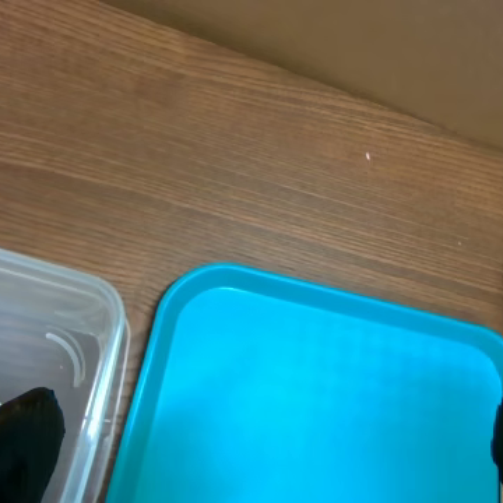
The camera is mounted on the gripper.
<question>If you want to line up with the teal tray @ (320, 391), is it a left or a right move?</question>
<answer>Looks like right.</answer>
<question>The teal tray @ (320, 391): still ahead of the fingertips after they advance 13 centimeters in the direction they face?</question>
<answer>yes</answer>
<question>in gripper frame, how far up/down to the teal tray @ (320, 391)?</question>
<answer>Move 16.5 centimeters down.</answer>
